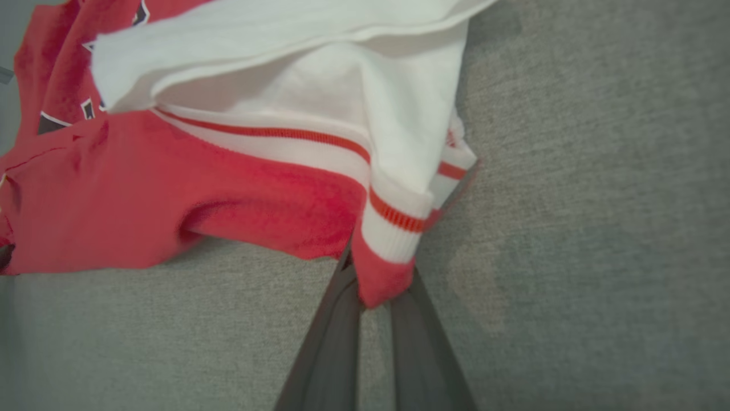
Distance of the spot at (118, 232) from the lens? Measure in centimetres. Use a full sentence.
The estimated depth of the spot at (118, 232) from the camera is 13.2 centimetres.
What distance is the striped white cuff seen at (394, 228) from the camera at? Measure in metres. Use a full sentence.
The striped white cuff seen at (394, 228) sits 0.063 metres from the camera.
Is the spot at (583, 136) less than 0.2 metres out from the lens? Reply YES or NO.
YES.
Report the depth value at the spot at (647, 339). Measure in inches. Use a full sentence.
In camera coordinates, the spot at (647, 339) has a depth of 2.9 inches.
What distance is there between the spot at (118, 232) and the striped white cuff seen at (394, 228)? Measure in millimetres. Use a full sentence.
The spot at (118, 232) and the striped white cuff seen at (394, 228) are 144 millimetres apart.
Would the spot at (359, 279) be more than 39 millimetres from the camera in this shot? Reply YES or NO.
YES.
